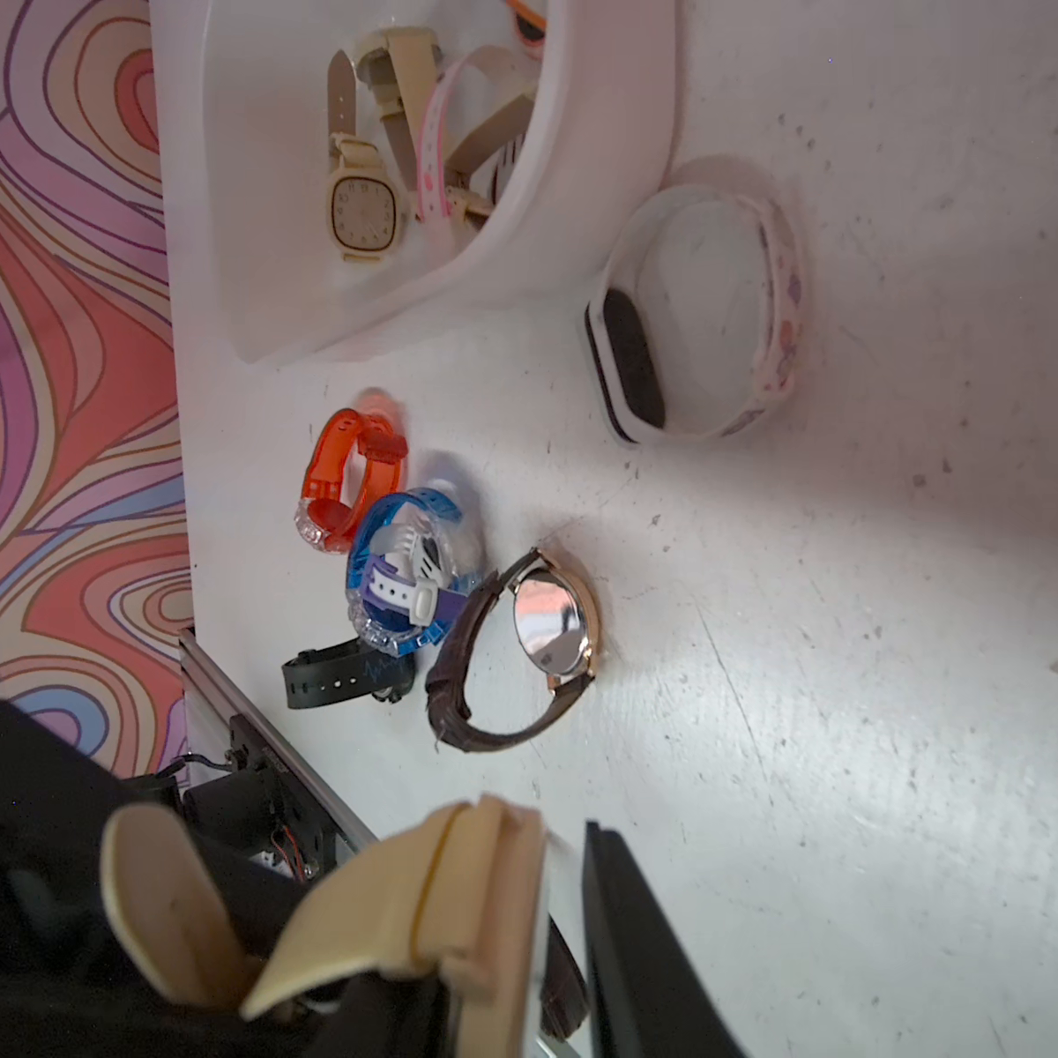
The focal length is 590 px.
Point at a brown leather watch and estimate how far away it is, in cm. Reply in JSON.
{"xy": [558, 619], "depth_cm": 22.9}
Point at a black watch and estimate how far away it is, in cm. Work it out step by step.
Location: (335, 674)
Endpoints: (284, 677), (415, 666)
Size in the image = √((415 − 284)² + (677 − 666)²) = 131 px
True size ≈ 6.5 cm
Depth = focal length × true size / size in the image = 590 × 6.5 / 131 = 29.3 cm
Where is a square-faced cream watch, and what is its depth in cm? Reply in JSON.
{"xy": [364, 207], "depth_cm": 27.8}
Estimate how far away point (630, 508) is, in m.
0.208
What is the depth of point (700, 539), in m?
0.190
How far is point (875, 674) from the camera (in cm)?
15.6
